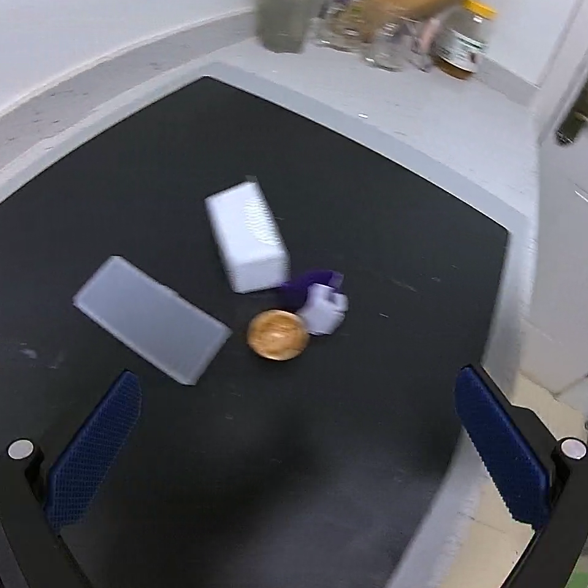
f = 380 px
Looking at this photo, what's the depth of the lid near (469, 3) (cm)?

53.7 cm

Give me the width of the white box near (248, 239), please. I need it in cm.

4.2 cm

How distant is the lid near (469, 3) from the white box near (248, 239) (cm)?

67.2 cm

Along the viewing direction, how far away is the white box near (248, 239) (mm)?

253 mm

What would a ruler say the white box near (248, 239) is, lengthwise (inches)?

3.1 in

